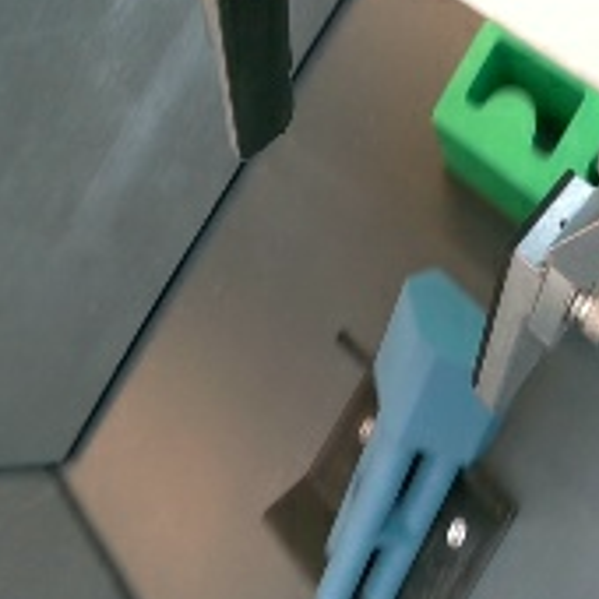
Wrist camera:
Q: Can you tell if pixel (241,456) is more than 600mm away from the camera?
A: No
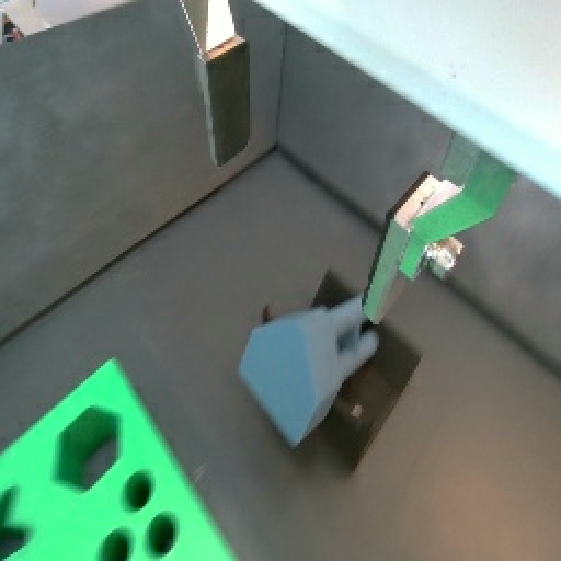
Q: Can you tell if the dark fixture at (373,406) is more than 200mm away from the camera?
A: Yes
